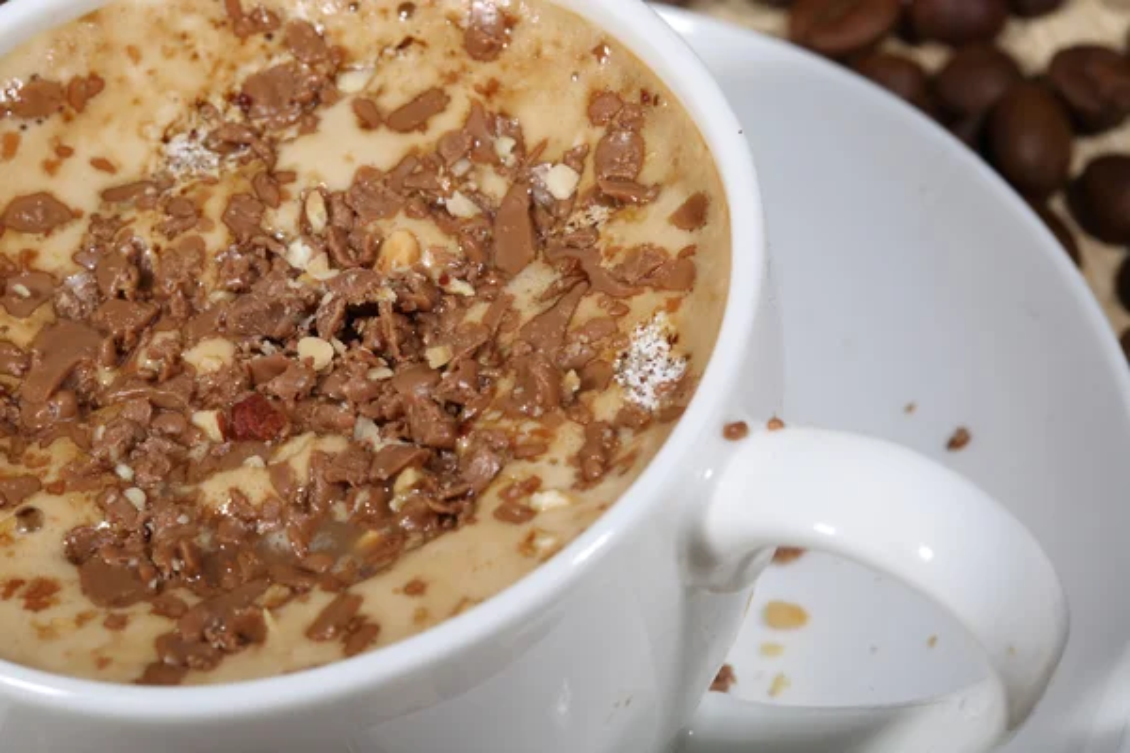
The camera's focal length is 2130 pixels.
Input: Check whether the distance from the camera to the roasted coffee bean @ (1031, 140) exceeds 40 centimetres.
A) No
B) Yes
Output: A
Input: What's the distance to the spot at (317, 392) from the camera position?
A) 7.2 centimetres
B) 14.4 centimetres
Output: B
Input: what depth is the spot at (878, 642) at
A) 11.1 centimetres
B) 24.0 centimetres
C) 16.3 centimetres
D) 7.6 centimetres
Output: C
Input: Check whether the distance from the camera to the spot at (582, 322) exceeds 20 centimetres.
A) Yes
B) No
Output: B
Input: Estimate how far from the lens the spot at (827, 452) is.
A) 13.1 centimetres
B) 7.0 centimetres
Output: A
